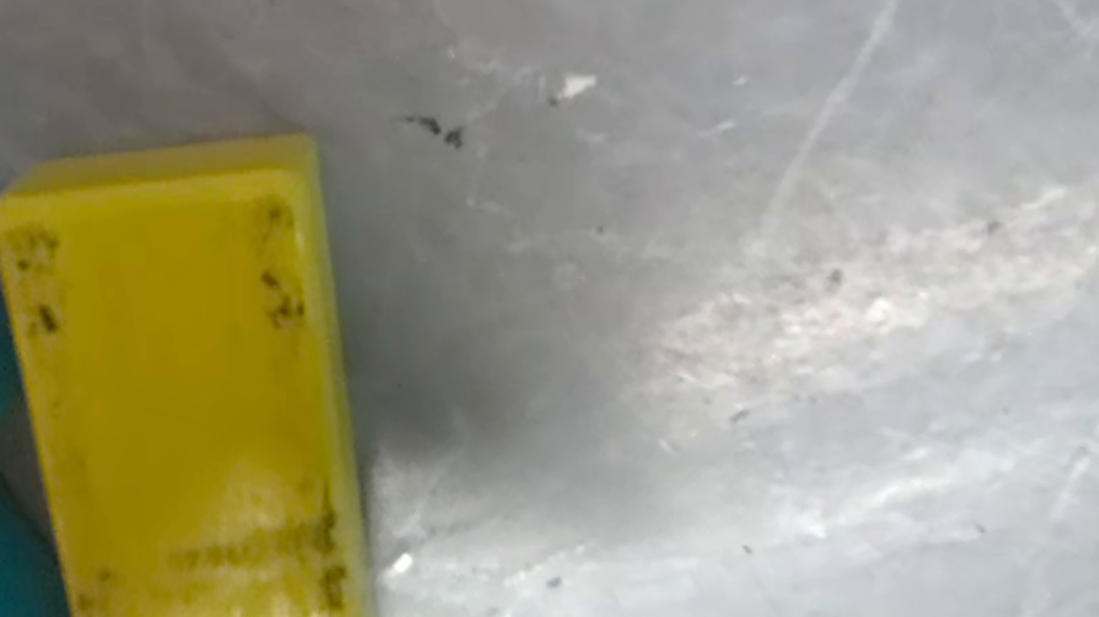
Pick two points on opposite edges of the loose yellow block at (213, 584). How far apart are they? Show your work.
Real span ≈ 3.0 cm
Edges: (71, 603), (366, 564)
Span in the image = √((366 − 71)² + (603 − 564)²) = 298 px
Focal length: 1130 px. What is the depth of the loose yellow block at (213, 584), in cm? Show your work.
Distance = focal length × real span ÷ span in the image = 1130 × 3.0 ÷ 298 = 11.4 cm
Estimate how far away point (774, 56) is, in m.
0.110
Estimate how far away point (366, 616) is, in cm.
11.5
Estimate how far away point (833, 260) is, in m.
0.115
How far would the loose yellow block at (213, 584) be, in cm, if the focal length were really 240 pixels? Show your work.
Distance = focal length × real span ÷ span in the image = 240 × 3.0 ÷ 298 = 2.4 cm
